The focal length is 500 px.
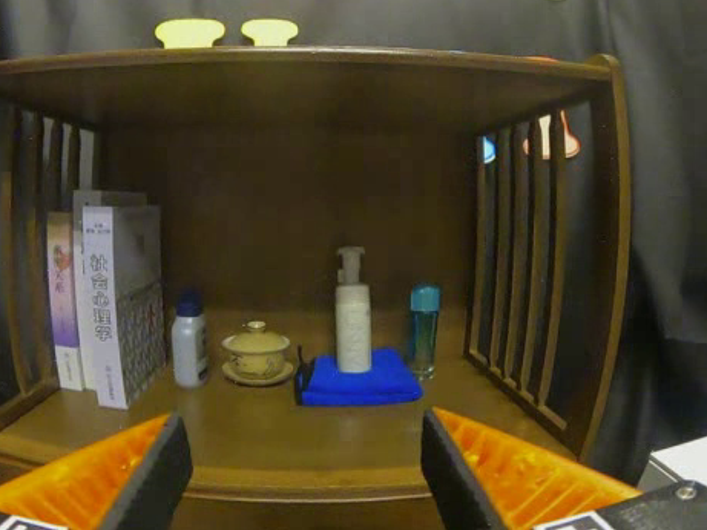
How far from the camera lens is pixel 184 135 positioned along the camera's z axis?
0.650 metres

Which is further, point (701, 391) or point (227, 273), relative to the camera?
point (701, 391)

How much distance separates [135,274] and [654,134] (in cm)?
119.2

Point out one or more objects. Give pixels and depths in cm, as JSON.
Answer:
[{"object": "countertop", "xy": [259, 432], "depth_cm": 48.2}, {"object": "teal bottle", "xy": [424, 323], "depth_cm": 62.3}, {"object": "folded blue cloth", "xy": [358, 380], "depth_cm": 58.9}, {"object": "small white bottle", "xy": [189, 340], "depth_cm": 55.8}, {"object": "pump bottle", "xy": [353, 316], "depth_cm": 62.5}, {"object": "brown wooden cabinet", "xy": [290, 138], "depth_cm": 66.6}]

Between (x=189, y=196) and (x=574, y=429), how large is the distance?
57.5 centimetres

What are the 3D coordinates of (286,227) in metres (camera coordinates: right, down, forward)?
(-0.092, -0.058, 0.683)

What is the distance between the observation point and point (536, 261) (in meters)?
0.509

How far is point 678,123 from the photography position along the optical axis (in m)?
0.988

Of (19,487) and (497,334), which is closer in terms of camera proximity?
(19,487)

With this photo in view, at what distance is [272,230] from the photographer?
2.236 feet

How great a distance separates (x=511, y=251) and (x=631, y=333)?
82.6cm

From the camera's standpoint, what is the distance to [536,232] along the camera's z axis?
1.665ft

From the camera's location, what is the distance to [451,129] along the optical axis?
2.103 feet

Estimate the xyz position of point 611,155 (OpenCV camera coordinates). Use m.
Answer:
(0.217, -0.097, 0.371)

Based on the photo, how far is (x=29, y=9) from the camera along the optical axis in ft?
2.924

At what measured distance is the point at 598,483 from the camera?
0.316 ft

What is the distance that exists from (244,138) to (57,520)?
642 millimetres

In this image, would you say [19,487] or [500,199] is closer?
[19,487]
